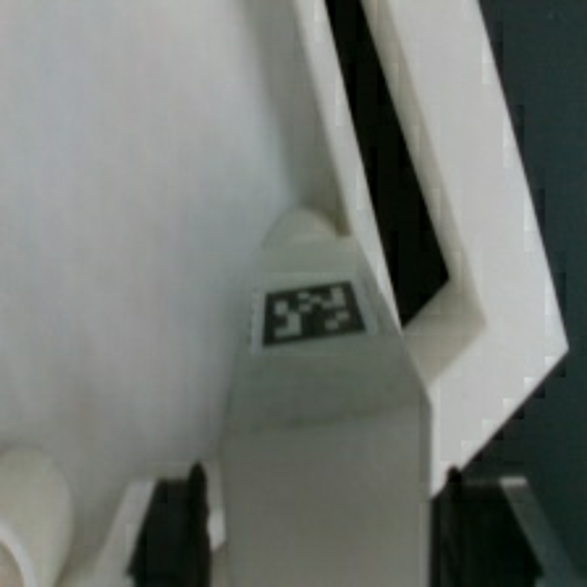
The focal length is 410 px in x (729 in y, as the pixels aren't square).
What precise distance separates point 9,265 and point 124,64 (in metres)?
0.06

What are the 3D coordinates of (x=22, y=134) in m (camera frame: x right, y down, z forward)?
(-0.092, -0.029, 0.138)

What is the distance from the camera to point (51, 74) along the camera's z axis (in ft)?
0.45

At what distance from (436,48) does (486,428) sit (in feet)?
0.22

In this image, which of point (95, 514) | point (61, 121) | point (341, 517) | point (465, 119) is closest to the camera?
point (341, 517)

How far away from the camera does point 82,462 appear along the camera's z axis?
15.7 cm

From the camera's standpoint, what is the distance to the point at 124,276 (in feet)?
0.48

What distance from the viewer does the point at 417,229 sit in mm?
145

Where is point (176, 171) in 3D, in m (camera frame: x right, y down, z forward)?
(-0.041, -0.023, 0.142)

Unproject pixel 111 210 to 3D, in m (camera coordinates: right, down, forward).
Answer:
(-0.064, -0.015, 0.143)

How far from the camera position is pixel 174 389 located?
0.15 meters

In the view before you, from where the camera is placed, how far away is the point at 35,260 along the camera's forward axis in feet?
0.47

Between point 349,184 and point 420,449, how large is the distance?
77 millimetres

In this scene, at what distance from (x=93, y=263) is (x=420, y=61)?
114 millimetres

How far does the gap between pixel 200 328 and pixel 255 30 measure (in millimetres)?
62

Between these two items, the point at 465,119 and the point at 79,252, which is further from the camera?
the point at 79,252

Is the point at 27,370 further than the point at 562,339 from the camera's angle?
Yes

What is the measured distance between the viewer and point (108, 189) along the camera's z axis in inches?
5.59

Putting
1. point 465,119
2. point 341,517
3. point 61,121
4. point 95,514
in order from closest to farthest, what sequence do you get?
point 341,517 < point 465,119 < point 61,121 < point 95,514

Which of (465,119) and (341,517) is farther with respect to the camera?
(465,119)

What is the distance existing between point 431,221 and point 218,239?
0.07m

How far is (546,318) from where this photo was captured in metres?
0.13

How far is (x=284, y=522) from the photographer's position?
0.213ft
